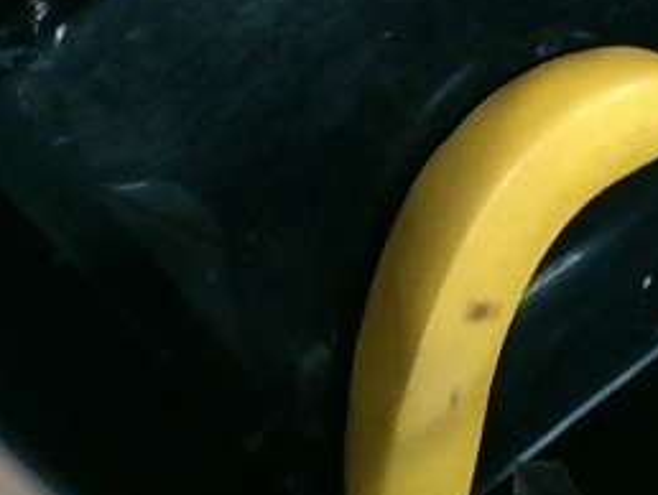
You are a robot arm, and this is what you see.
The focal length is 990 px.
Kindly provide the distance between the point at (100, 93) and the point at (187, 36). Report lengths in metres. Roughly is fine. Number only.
0.03

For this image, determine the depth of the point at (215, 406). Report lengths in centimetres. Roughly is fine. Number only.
32

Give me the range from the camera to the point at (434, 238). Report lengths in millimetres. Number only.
280

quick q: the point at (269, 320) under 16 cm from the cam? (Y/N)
N

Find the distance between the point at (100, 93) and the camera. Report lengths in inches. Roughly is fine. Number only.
11

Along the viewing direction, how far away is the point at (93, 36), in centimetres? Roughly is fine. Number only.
27

